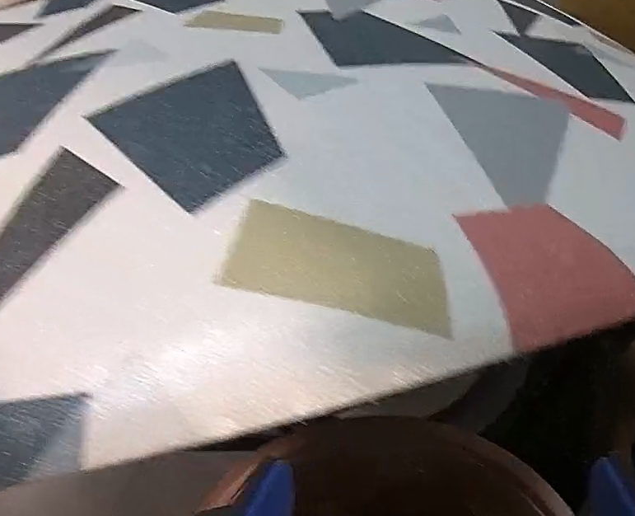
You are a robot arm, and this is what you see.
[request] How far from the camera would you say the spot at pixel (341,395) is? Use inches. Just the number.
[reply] 6.5
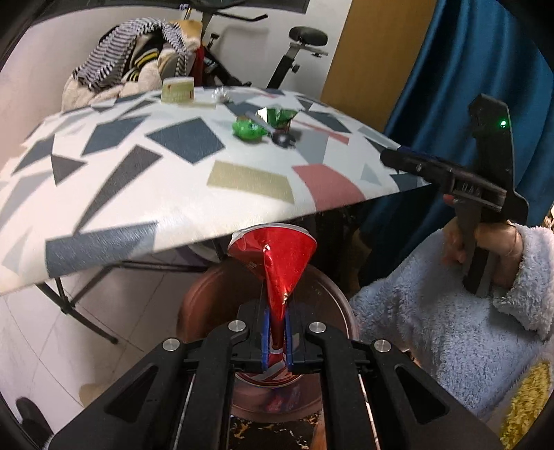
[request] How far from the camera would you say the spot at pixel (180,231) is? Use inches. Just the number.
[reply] 6.3
